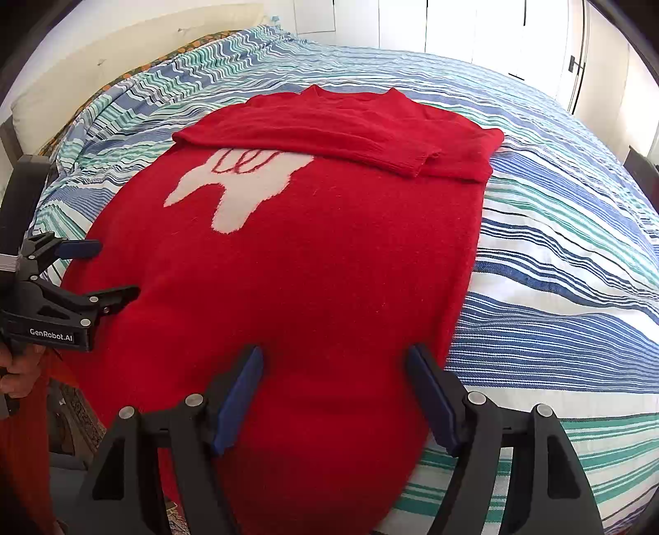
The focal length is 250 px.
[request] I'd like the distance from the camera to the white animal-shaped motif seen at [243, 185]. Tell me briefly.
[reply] Around 0.161 meters.
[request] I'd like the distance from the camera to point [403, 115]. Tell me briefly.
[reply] Around 0.250 meters.
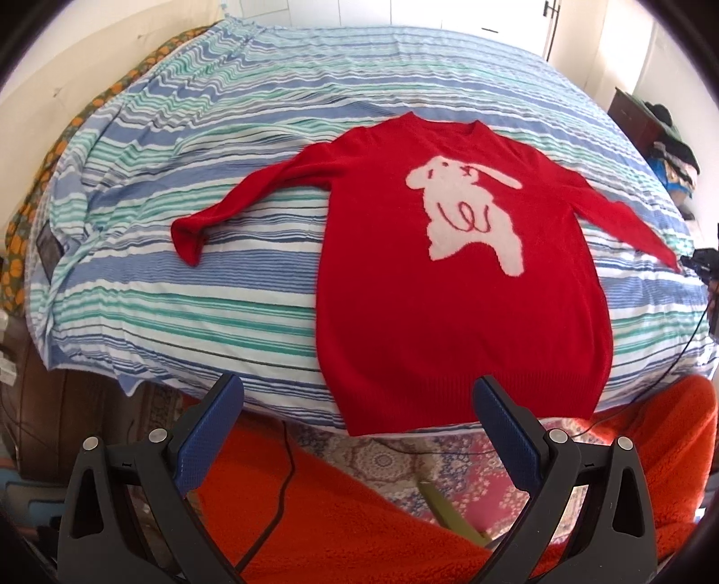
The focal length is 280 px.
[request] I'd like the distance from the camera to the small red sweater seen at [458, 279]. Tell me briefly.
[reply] Around 0.276 meters.
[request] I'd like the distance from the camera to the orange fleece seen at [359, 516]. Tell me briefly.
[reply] Around 0.199 meters.
